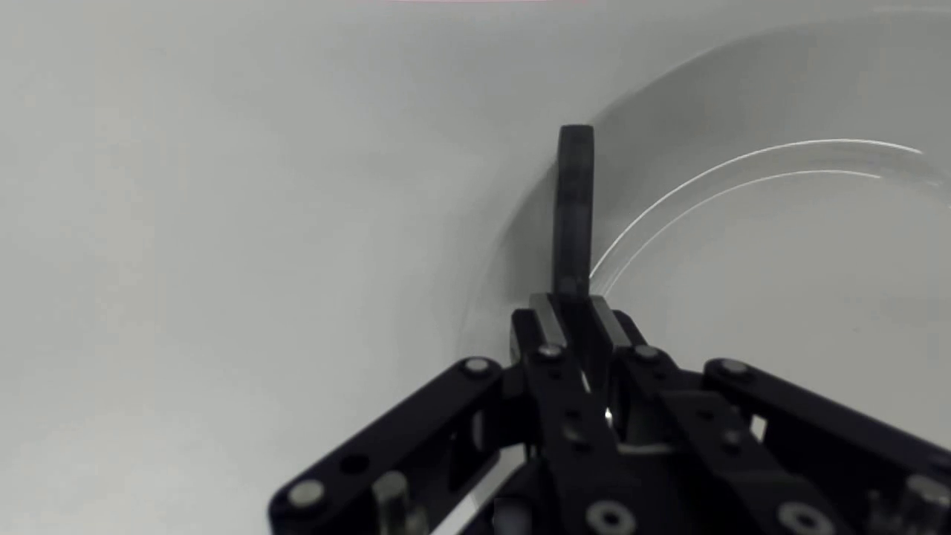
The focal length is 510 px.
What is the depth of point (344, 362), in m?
0.211
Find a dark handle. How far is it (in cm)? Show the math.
Pixel: (574, 201)
Edge pixels: (569, 302), (576, 125)
Apparent size = sqrt((576 - 569)^2 + (302 - 125)^2) = 177 px
Real size ≈ 5.6 cm
Distance = focal length * real size / apparent size = 510 * 5.6 / 177 = 16.1 cm
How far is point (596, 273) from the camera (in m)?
0.192
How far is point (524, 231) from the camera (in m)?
0.191
